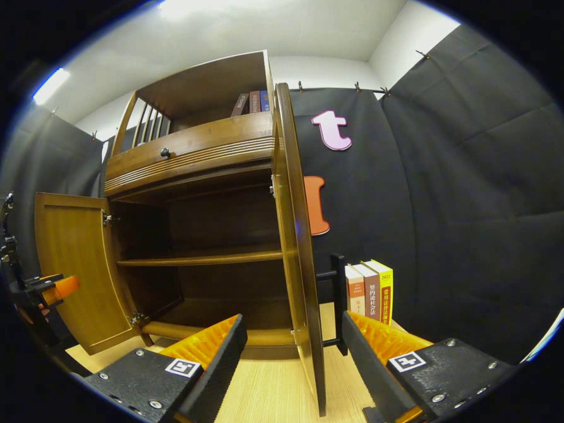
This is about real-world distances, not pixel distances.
Question: How far are pixel x=358, y=310 and pixel x=150, y=346 from each other?
Answer: 30.2 inches

Question: please estimate depth for pixel x=291, y=155
Answer: 6.3 inches

Question: What's the distance from my viewpoint to pixel x=268, y=145?
Answer: 18.3 inches

Question: How far would I have to move to get from pixel x=244, y=357 to pixel x=268, y=145 in a straight line?
Answer: 28.0 inches

Question: Depth to pixel x=399, y=308, please.
Answer: 35.4 inches

Question: If you stretched a string from pixel x=399, y=308 straight to pixel x=291, y=155, how long would it be?
Answer: 47.6 inches

Question: Find the depth of pixel x=285, y=340.
Answer: 17.3 inches

Question: What's the depth to pixel x=150, y=346?
Answer: 18.5 inches

